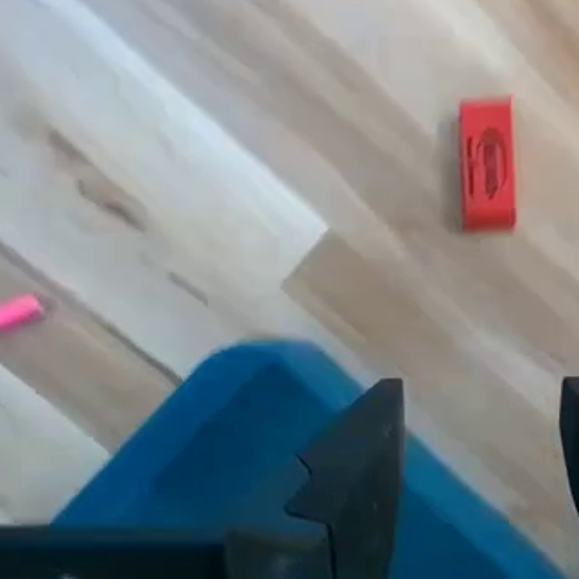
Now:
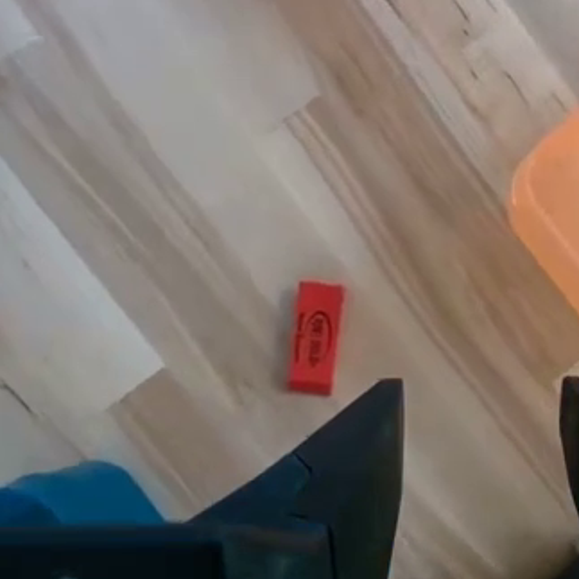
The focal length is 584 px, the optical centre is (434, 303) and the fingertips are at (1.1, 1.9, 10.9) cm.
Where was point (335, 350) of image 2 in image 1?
[513, 174]
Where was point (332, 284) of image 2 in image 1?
[498, 97]
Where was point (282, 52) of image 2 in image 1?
out of view
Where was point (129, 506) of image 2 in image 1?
[315, 382]
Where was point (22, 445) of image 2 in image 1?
[203, 333]
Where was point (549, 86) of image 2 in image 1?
out of view
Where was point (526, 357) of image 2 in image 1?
out of view
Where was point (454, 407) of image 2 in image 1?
out of view
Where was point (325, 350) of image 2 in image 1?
[501, 176]
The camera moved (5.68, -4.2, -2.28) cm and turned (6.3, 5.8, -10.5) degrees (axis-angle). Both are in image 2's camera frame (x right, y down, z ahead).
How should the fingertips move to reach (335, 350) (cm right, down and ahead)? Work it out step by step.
In image 1: (513, 174)
Lens distortion: small
Without the rotation = (513, 174) rotated by (-6.3, -5.8, 10.5) degrees = (469, 251)
Parallax in x = 469 - 335 = 134 px
Pixels from centre = 469 - 434 = 35 px
Depth = (focal length · move right - pixels from centre · move ahead) / parallax = (584 · 5.68 - 35 · (-2.28)) / 134 = (3317.12 - (-79.8)) / 134 = 3396.92 / 134 = 25.4 cm
Right of the camera = (x - centre x) · depth / focal length = (335 - 434) · 25.4 / 584 = -4.3 cm
Down from the camera = (y - centre y) · depth / focal length = (350 - 303) · 25.4 / 584 = 2.0 cm
Offset = (right, down, depth) - fingertips = (-4.3, 2.0, 25.4) - (1.1, 1.9, 10.9) = (-5.4, 0.1, 14.5) cm
Between the fingers? no
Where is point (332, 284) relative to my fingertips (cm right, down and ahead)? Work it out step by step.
In image 1: (498, 97)
Lens distortion: small
Without the rotation = (498, 97) rotated by (-6.3, -5.8, 10.5) degrees = (467, 177)
Parallax in x = 467 - 332 = 135 px
Pixels from centre = 467 - 434 = 33 px
Depth = (focal length · move right - pixels from centre · move ahead) / parallax = (584 · 5.68 - 33 · (-2.28)) / 135 = (3317.12 - (-75.24)) / 135 = 3392.36 / 135 = 25.1 cm
Right of the camera = (x - centre x) · depth / focal length = (332 - 434) · 25.1 / 584 = -4.4 cm
Down from the camera = (y - centre y) · depth / focal length = (284 - 303) · 25.1 / 584 = -0.8 cm
Offset = (right, down, depth) - fingertips = (-4.4, -0.8, 25.1) - (1.1, 1.9, 10.9) = (-5.5, -2.7, 14.2) cm
Between the fingers? no
